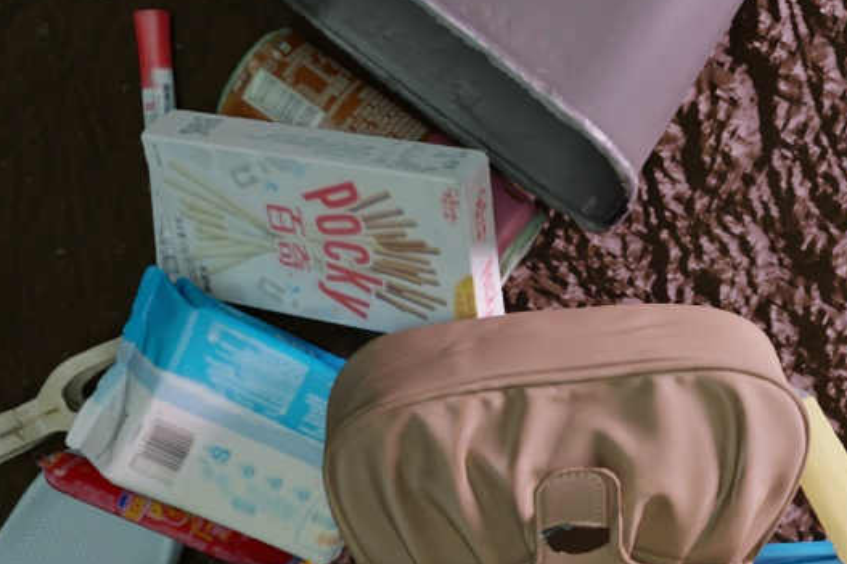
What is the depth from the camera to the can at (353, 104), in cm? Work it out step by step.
Edges: (240, 62), (539, 236)
Real size across the line of sight ≈ 15.7 cm
Apparent size = √((539 - 240)² + (236 - 62)²) = 346 px
Focal length ≈ 1470 px
Distance from the camera = focal length · real size / apparent size = 1470 · 15.7 / 346 = 66.7 cm
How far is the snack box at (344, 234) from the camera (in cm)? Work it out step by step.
Edges: (150, 202), (498, 250)
Real size across the line of sight ≈ 15.3 cm
Apparent size = √((498 - 150)² + (250 - 202)²) = 351 px
Distance from the camera = focal length · real size / apparent size = 1470 · 15.3 / 351 = 64.1 cm
